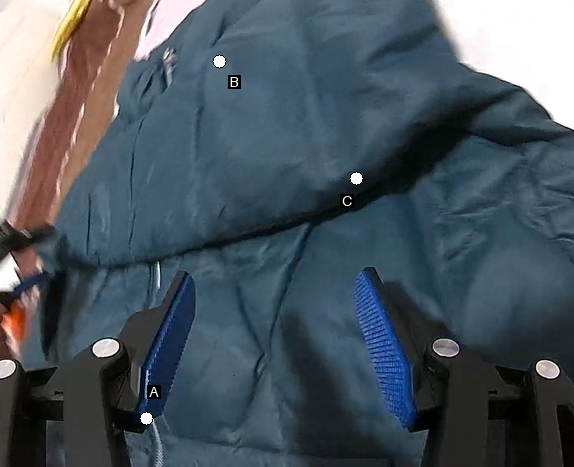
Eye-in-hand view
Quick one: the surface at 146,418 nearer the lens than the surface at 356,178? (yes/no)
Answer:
yes
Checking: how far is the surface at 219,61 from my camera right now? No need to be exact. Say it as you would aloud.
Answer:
twenty-three centimetres
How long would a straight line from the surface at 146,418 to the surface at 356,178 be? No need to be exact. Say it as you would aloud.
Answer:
twelve centimetres
